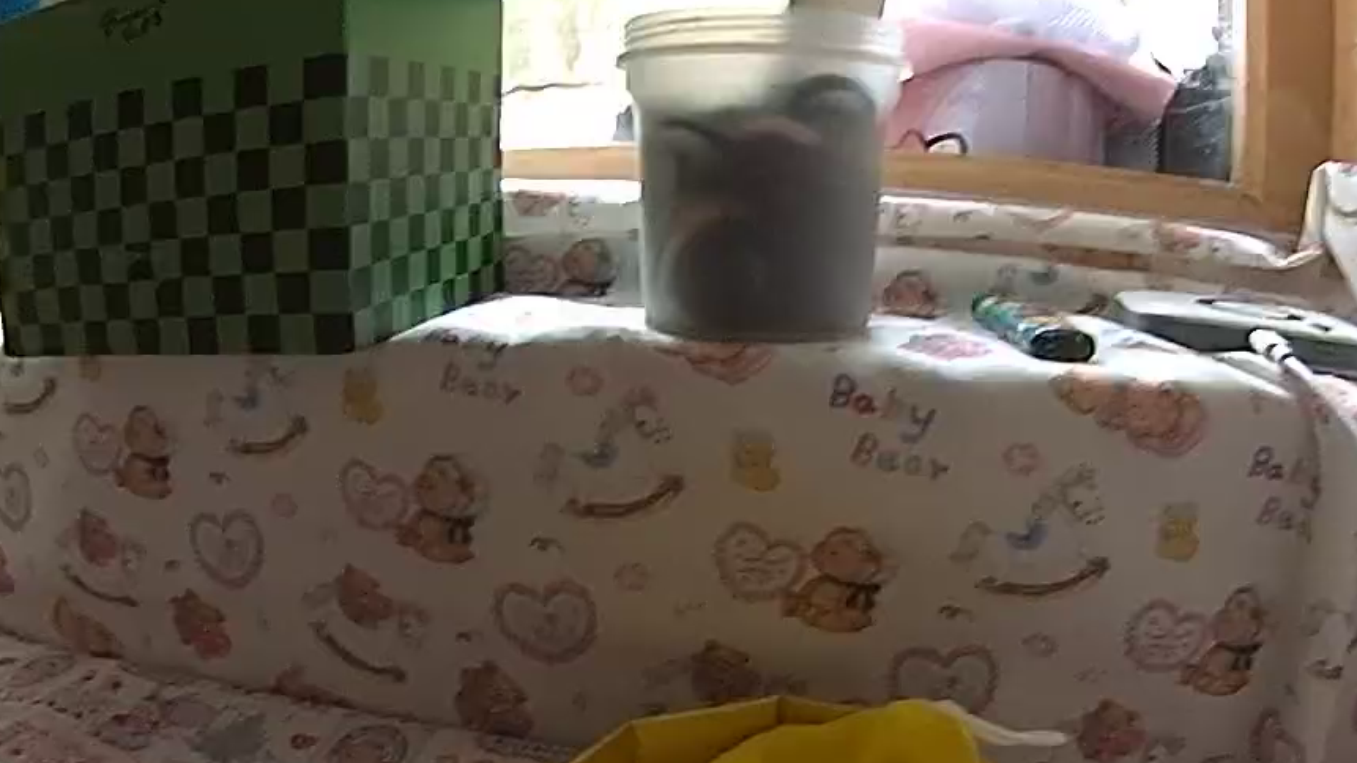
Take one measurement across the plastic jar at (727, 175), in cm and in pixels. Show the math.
Physical size ≈ 7.5 cm
Opposite edges: (642, 175), (878, 175)
Size in the image = 878 - 642 = 236 px
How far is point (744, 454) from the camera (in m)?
0.288
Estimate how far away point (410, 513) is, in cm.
31.2
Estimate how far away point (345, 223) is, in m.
0.263
